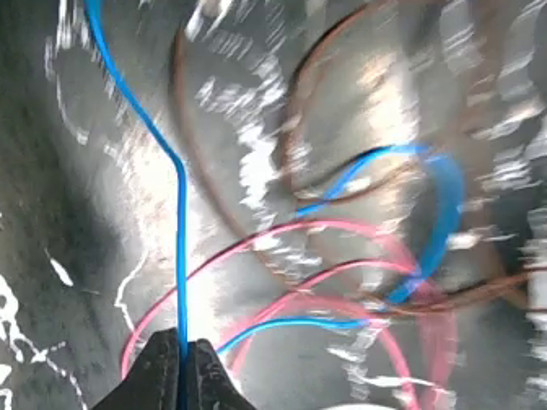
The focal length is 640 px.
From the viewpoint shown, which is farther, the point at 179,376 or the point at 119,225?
the point at 119,225

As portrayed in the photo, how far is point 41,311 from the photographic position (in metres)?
0.19

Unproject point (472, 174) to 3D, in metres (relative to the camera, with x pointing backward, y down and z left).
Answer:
(-0.236, -0.010, -0.070)

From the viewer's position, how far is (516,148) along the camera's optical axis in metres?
0.24

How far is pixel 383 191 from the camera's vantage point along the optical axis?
0.23 m

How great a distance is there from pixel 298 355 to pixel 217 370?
4.60 inches

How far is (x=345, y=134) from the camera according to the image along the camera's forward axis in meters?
0.22

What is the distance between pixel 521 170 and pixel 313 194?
0.08 metres

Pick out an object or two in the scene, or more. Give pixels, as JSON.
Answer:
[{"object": "thin blue cable", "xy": [183, 207]}]

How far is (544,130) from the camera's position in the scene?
0.797 feet

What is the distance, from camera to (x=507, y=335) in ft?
0.84

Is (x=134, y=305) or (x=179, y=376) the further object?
(x=134, y=305)

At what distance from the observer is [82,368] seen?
0.20m

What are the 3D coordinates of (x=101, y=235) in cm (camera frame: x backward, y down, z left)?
(-19.4, 0.9, 5.4)

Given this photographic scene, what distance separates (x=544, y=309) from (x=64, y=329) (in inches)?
7.25

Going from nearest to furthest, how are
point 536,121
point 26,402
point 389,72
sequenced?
point 26,402 → point 389,72 → point 536,121

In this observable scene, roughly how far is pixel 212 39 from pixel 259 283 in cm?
8.0

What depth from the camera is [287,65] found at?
205 millimetres
